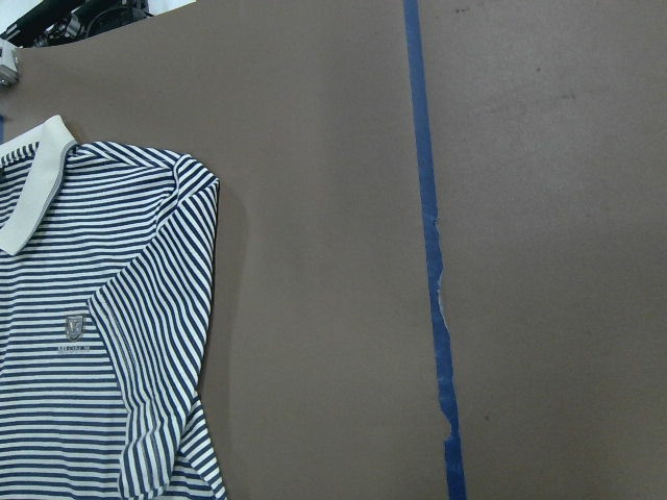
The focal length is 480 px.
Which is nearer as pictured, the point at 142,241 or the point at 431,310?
the point at 431,310

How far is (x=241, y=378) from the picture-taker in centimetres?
33.0

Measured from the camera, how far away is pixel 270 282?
1.107 ft

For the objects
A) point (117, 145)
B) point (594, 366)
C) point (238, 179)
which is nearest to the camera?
point (594, 366)

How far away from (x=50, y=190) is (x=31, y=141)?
5.8 cm

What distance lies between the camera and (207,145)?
0.380 metres

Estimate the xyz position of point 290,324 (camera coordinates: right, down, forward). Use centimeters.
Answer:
(-3.0, 5.1, 32.6)

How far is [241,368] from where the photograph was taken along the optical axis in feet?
1.087

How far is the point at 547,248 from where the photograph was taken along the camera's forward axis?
0.283 metres

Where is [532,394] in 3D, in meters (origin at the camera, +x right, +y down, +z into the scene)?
(0.110, 0.082, 0.270)

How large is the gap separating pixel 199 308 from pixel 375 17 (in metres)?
0.248

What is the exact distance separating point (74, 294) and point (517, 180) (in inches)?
13.57

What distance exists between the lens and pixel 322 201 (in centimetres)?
33.7

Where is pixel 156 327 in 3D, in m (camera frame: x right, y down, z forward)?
(-0.131, 0.058, 0.354)

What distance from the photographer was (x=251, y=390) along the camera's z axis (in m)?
0.325

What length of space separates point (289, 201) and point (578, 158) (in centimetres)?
18.9

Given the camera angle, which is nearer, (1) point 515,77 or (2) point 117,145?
(1) point 515,77

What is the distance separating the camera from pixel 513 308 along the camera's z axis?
282 millimetres

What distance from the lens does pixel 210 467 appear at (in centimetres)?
32.0

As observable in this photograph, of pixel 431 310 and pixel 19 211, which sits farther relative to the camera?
pixel 19 211

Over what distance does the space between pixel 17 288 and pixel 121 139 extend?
0.505 ft

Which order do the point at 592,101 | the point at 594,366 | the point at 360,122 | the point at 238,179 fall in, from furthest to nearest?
1. the point at 238,179
2. the point at 360,122
3. the point at 592,101
4. the point at 594,366

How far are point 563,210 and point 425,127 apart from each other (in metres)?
0.102
